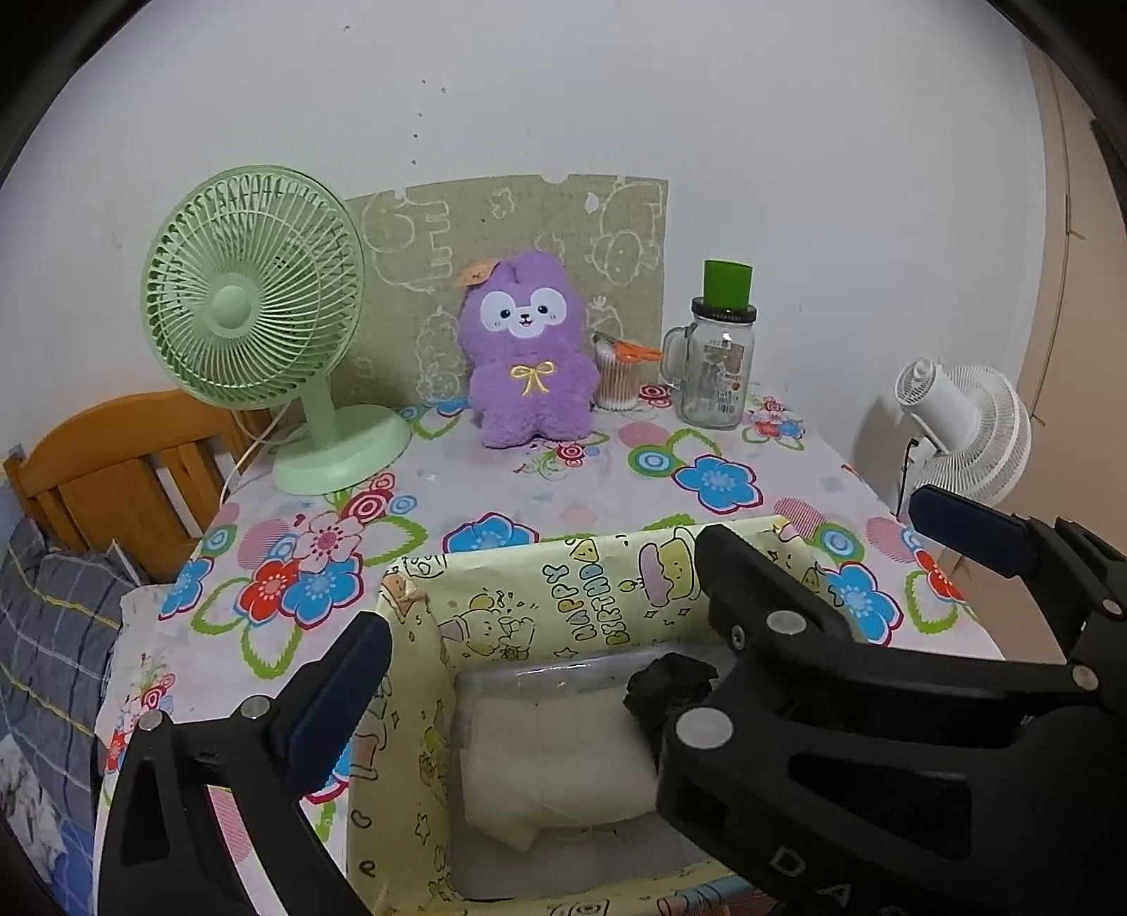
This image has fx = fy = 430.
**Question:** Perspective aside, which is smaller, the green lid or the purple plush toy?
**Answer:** the green lid

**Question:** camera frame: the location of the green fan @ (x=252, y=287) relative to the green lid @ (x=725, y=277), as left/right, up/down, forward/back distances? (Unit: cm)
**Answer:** 39.3 cm left / 6.6 cm down / 15.0 cm back

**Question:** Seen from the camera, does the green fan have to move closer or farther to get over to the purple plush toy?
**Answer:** farther

